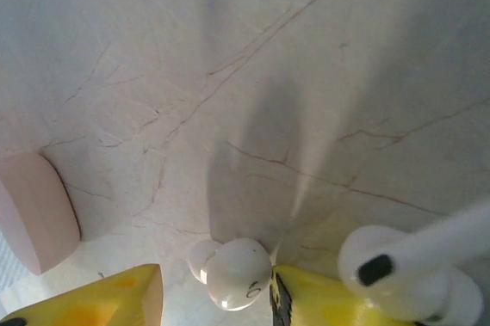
Left or right: which way does the pink case located at (28,210) travel to reach the white earbud in this shot?
Right.

With respect to the pink case located at (28,210), where is the white earbud in depth from the camera: farther or closer?
Closer.

I'm curious, is the white earbud narrower than 0.041 m? Reply YES or NO.
YES.

